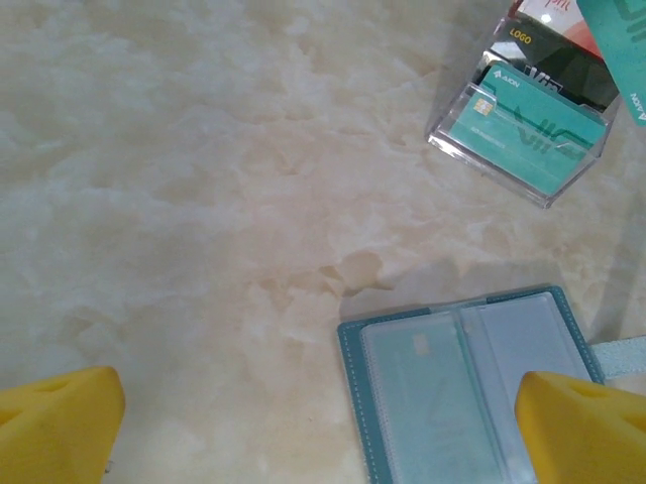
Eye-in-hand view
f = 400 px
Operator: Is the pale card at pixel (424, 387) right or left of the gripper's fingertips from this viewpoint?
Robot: right
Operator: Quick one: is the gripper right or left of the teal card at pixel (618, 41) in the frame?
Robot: left
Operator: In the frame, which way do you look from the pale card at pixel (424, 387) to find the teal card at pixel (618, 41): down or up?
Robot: up
